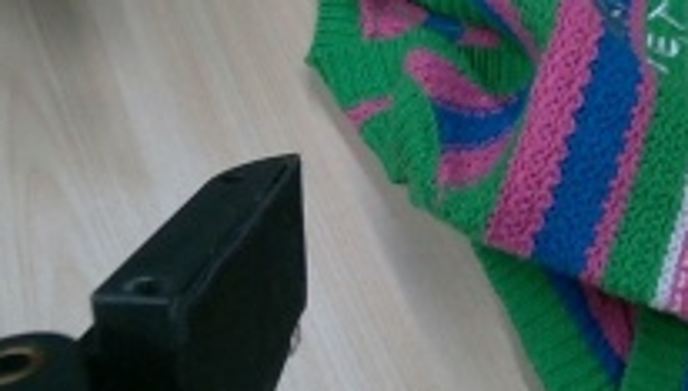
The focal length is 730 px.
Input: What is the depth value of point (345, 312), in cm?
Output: Maybe 23.5 cm.
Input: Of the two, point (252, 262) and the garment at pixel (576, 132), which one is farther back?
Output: I think the garment at pixel (576, 132).
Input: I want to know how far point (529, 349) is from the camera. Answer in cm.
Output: Depth: 20.7 cm.
